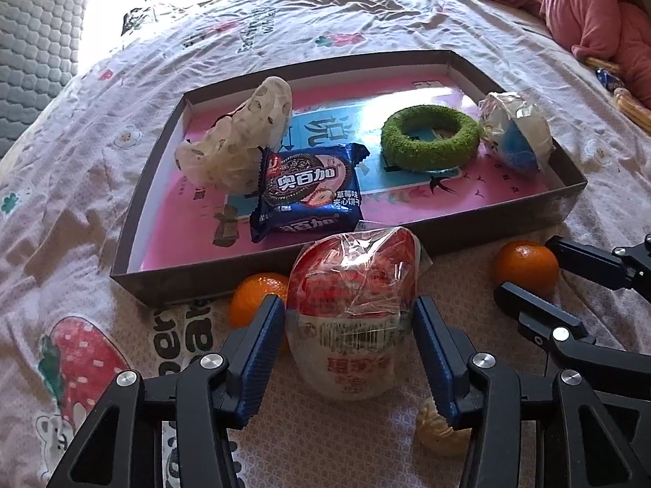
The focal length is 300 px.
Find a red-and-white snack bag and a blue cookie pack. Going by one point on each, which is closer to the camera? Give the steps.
Red-and-white snack bag: at (351, 319), depth ≈ 10.1 cm
Blue cookie pack: at (312, 186), depth ≈ 17.2 cm
Depths: 10.1 < 17.2
Answer: red-and-white snack bag
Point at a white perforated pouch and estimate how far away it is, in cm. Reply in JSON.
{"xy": [238, 132], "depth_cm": 18.1}
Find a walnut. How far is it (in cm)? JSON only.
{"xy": [438, 428], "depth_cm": 10.3}
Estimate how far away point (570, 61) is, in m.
0.409
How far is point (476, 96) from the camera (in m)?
0.265
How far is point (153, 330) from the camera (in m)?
0.143
